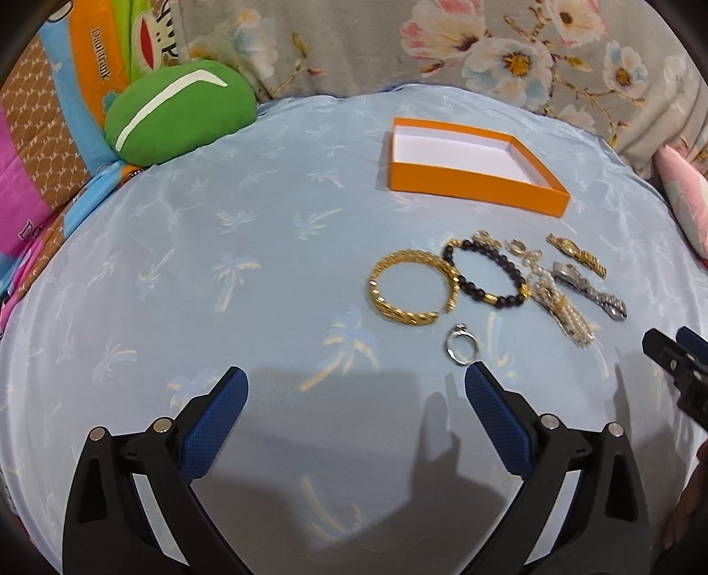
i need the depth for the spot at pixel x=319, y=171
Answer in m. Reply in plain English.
I'd say 0.298 m.
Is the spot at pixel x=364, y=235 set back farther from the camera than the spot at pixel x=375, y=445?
Yes
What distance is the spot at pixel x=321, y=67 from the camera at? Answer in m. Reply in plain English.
Looks like 0.454 m.
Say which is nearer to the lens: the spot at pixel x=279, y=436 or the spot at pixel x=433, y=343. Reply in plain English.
The spot at pixel x=279, y=436 is in front.
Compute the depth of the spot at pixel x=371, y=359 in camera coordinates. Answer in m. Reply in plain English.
About 0.141 m from the camera.
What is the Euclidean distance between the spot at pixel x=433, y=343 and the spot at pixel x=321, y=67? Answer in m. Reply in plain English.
0.615 m
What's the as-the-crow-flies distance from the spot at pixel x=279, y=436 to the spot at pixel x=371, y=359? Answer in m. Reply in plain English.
Somewhere around 0.063 m.
